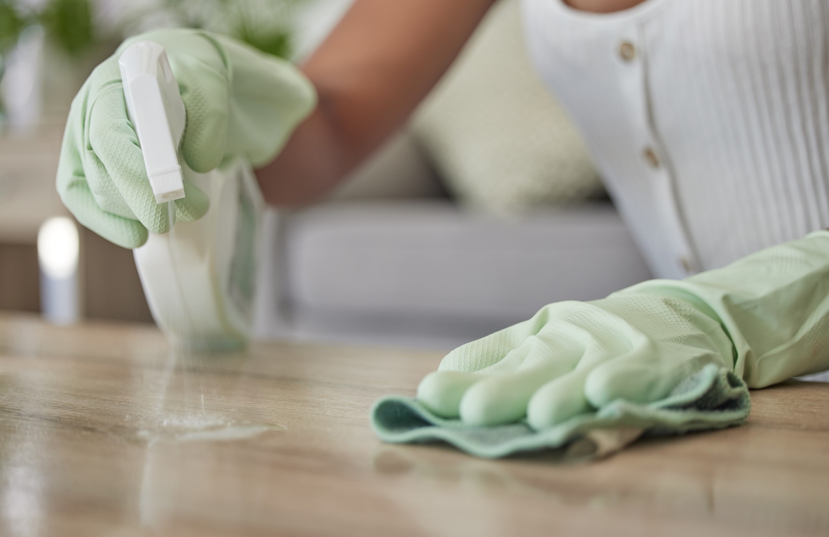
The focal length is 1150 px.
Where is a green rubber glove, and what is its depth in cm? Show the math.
Location: (214, 130)
Endpoints: (62, 197), (289, 63)
Size in the image = √((289 − 62)² + (197 − 63)²) = 264 px
Physical size ≈ 17.5 cm
Depth = focal length × physical size / size in the image = 1150 × 17.5 / 264 = 76.2 cm
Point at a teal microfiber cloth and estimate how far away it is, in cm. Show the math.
Location: (580, 430)
Endpoints: (381, 437), (748, 407)
Size in the image = √((748 − 381)² + (437 − 407)²) = 368 px
Physical size ≈ 18.8 cm
Depth = focal length × physical size / size in the image = 1150 × 18.8 / 368 = 58.8 cm
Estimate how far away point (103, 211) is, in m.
0.77
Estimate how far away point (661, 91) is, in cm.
100.9
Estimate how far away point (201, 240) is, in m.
0.84
